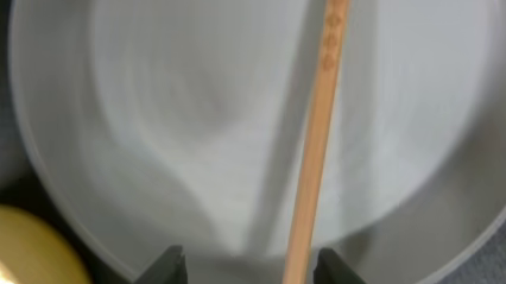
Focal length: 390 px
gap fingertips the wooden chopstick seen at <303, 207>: 0.05m
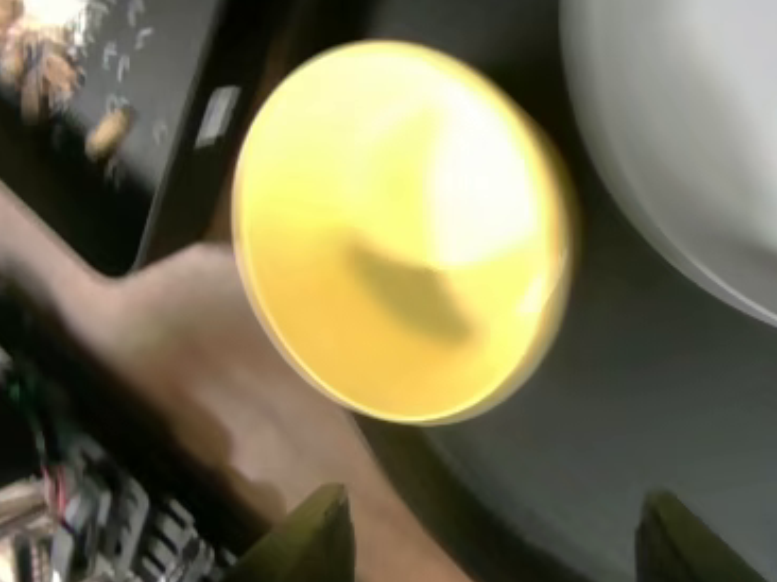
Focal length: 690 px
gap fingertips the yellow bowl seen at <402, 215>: 0.18m
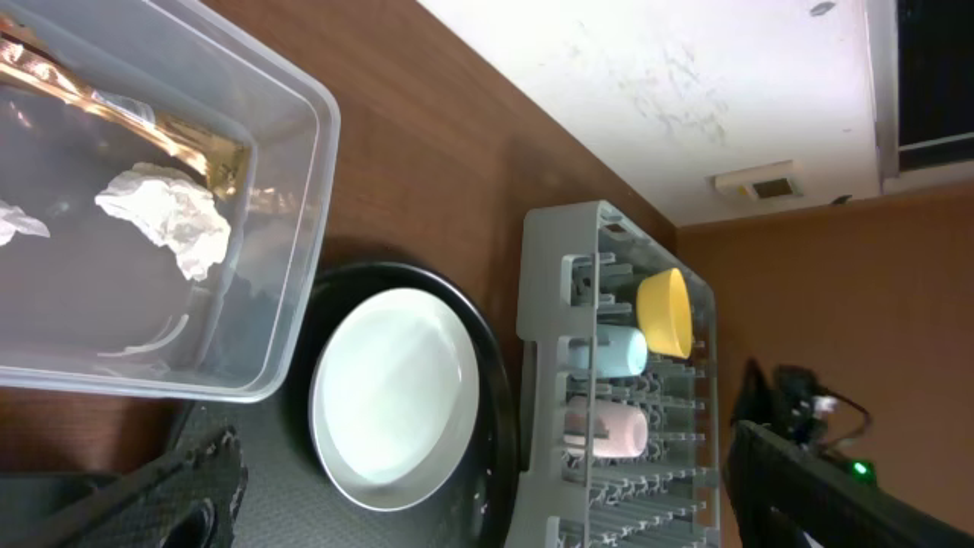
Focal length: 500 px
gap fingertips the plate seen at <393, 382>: 0.37m
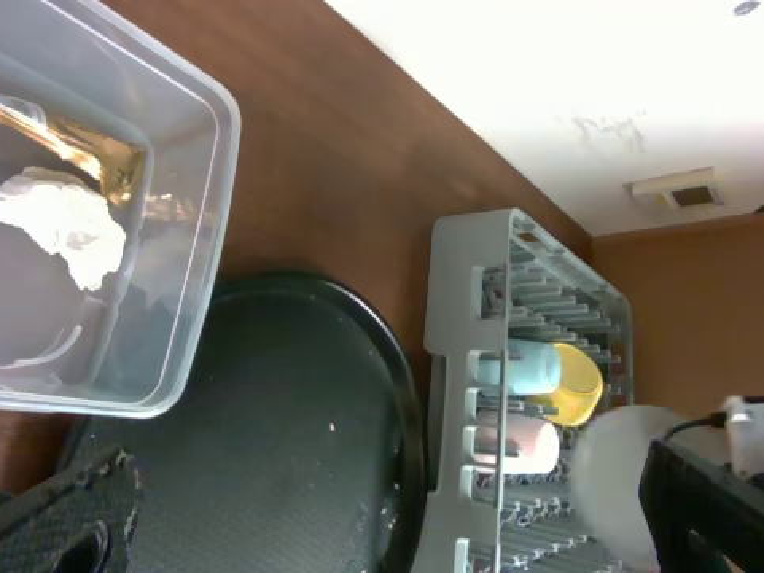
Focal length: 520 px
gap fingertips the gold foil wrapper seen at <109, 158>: 0.30m
